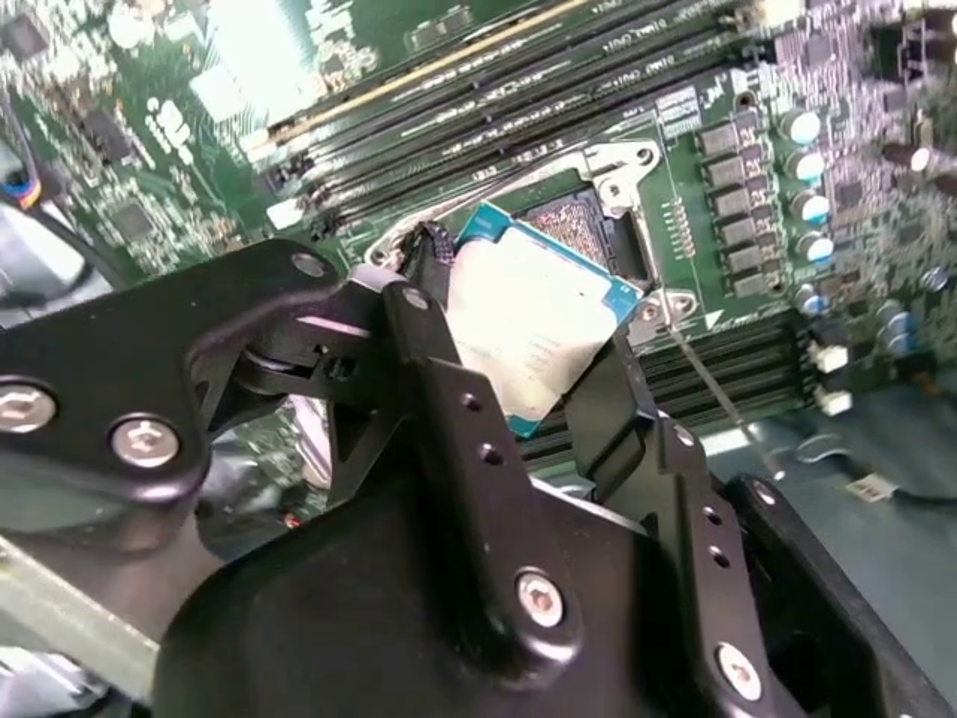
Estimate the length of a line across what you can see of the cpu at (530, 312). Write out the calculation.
Physical size: about 4.8 cm
Edges: (457, 241), (587, 368)
Size in pixels = sqrt((587 - 457)^2 + (368 - 241)^2) = 182 px
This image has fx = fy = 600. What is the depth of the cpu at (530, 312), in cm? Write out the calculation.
Distance = focal length * physical size / size in pixels = 600 * 4.8 / 182 = 15.8 cm
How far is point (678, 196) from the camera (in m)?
0.193
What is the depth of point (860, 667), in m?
0.087
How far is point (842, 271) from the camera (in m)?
0.204
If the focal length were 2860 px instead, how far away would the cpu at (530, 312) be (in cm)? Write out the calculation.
Distance = focal length * physical size / size in pixels = 2860 * 4.8 / 182 = 75.4 cm
